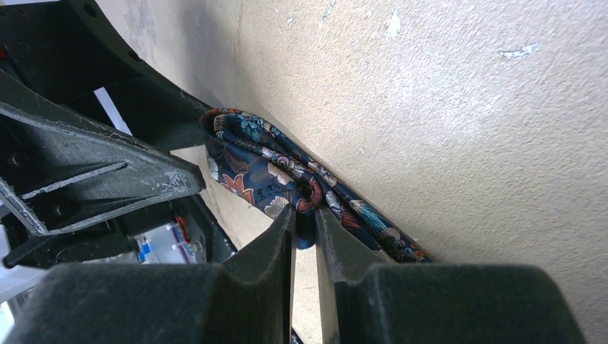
Prompt: Is the fabric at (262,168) positioned less than 60 mm from the arm's fingertips? Return a boolean.
Response: true

